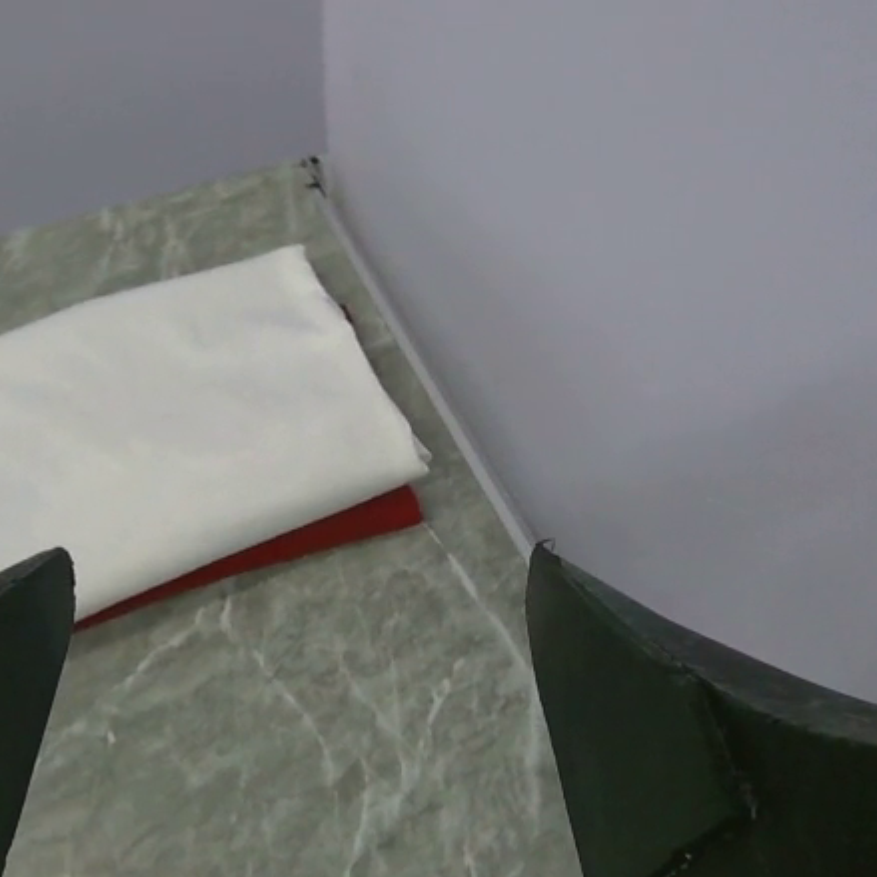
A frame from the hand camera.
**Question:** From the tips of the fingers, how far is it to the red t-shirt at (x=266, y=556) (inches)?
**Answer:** About 12.6 inches from the red t-shirt at (x=266, y=556).

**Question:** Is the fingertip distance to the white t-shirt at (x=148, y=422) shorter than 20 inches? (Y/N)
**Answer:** Y

